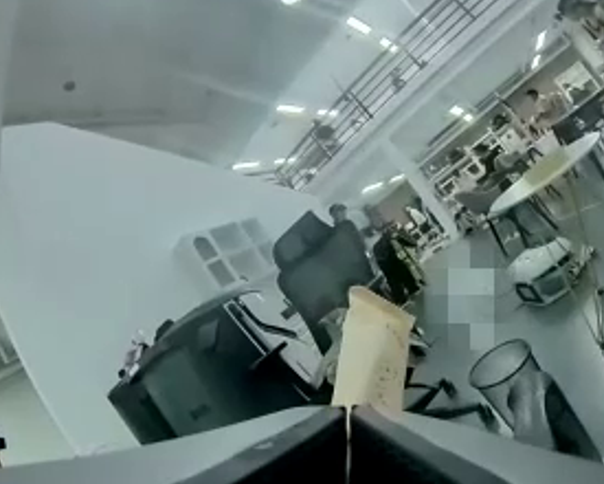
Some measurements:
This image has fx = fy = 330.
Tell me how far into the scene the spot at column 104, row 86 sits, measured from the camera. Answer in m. 5.29 metres, roughly.
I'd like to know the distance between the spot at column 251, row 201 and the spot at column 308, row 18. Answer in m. My estimate is 4.18 metres.
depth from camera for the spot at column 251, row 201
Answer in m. The depth is 4.40 metres.
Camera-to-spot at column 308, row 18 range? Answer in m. Close to 5.87 metres.
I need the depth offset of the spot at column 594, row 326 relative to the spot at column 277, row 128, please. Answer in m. Approximately -6.54 metres.
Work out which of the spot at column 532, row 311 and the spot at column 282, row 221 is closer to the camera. The spot at column 532, row 311 is the nearer one.
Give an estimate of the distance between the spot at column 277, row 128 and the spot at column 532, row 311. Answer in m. Just about 7.00 metres.
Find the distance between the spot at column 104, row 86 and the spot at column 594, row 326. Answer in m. Around 7.08 metres, point to point.
